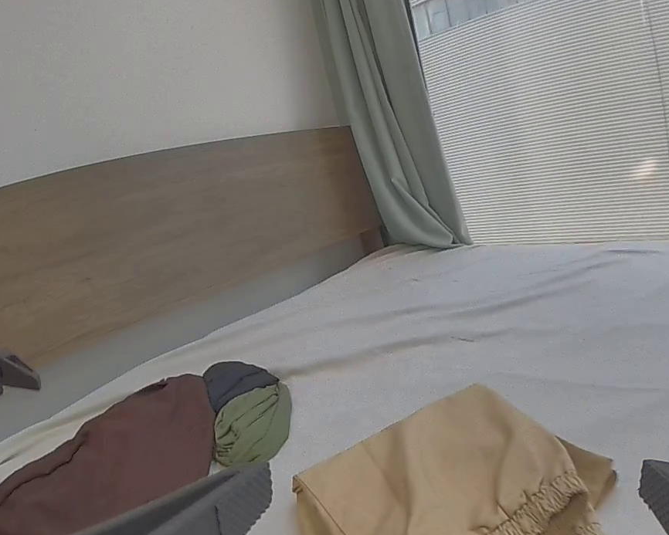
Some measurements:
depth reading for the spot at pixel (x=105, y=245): 943 millimeters
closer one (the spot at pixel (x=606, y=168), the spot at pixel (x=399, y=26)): the spot at pixel (x=606, y=168)
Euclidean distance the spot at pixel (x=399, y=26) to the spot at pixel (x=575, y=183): 756 millimeters
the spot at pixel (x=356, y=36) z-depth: 1244 millimeters
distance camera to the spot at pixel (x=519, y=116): 1120 millimeters
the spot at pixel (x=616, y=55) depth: 855 millimeters
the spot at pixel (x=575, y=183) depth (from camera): 1055 millimeters
